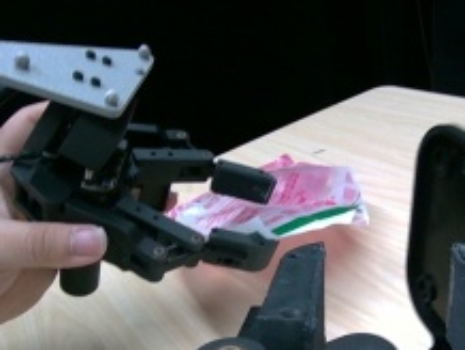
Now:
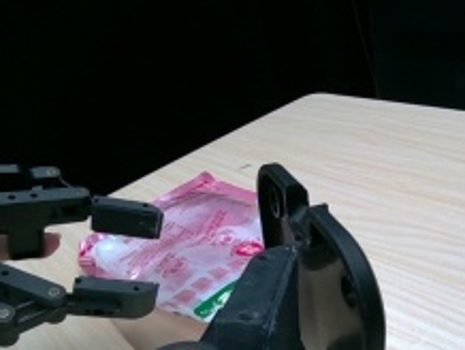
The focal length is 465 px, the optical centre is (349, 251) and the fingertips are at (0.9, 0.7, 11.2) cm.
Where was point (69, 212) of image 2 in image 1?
[194, 172]
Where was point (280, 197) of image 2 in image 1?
[458, 155]
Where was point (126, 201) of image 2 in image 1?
[245, 167]
